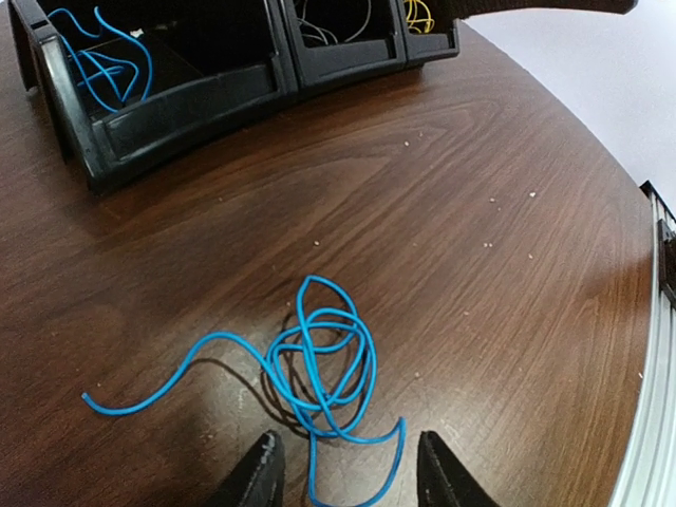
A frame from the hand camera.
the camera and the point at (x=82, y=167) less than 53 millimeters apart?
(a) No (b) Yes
a

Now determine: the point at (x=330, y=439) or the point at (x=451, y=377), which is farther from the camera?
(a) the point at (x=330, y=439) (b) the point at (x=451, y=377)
b

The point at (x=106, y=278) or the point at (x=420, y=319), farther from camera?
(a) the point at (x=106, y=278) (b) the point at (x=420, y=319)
b

